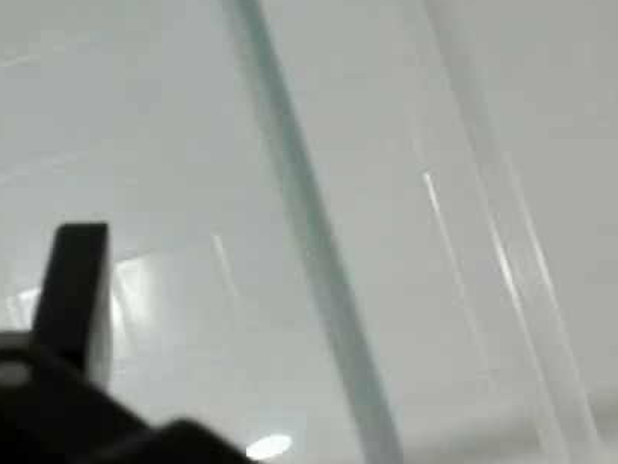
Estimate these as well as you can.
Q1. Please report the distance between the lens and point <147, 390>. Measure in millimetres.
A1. 1147mm, roughly.

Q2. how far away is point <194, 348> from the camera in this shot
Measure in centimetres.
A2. It's 113.8cm away.

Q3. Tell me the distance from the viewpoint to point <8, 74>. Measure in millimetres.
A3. 1094mm.

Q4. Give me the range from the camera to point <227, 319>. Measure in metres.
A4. I'd estimate 1.133m.

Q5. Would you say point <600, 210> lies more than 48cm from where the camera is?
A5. Yes.

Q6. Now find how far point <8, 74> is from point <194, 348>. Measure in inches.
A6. The distance is about 13.3in.

